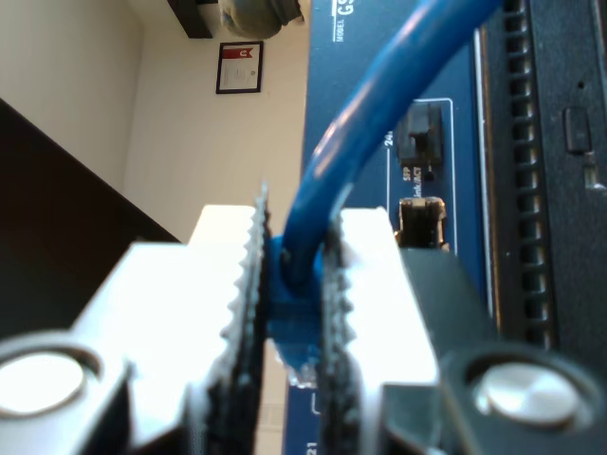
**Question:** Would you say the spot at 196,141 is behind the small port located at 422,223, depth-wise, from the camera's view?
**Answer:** Yes.

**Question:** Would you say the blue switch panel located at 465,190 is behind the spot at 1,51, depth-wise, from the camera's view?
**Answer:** No.

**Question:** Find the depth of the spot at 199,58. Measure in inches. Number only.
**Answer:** 202.0

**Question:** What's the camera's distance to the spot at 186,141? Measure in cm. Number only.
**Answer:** 458.2

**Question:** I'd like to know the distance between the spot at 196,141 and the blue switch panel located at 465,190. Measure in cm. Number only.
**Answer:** 457.6

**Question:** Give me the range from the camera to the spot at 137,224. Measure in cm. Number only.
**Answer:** 47.1

